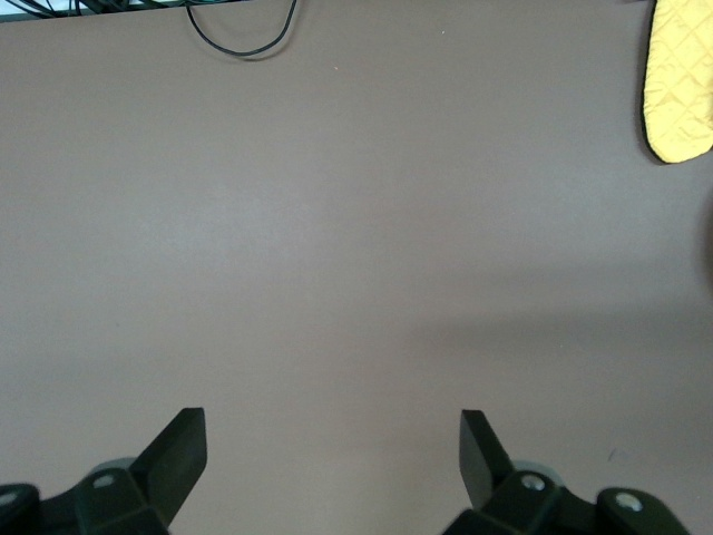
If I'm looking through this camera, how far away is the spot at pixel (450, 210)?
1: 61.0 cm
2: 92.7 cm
1

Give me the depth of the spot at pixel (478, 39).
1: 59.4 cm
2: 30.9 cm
1

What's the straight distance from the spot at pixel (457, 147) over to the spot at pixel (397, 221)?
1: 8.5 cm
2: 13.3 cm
2

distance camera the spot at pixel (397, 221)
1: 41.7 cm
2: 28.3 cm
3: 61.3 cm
3

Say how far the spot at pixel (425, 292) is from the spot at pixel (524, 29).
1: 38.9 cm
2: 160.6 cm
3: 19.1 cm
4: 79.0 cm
1

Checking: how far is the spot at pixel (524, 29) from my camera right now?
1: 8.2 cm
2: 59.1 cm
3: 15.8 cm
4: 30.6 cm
2

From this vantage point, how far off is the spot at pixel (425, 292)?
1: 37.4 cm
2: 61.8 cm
2

